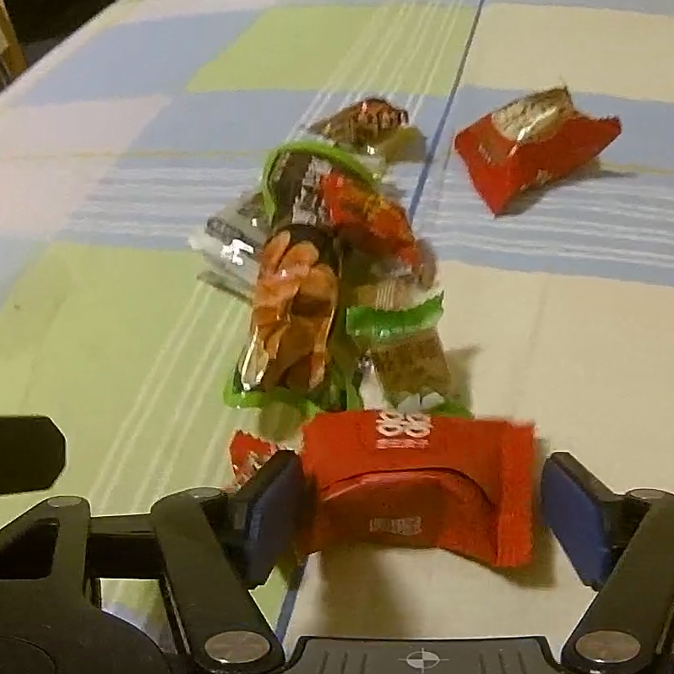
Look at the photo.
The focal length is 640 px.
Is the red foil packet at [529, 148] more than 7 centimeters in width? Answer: nope
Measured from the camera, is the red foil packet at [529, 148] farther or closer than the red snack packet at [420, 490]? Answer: farther
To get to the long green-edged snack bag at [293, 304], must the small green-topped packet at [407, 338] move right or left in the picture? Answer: left
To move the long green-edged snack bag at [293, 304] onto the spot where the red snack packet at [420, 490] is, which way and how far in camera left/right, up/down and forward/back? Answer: right by 4.0 centimeters / down by 4.6 centimeters / back by 4.8 centimeters
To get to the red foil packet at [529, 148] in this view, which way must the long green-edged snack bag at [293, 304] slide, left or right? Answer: right
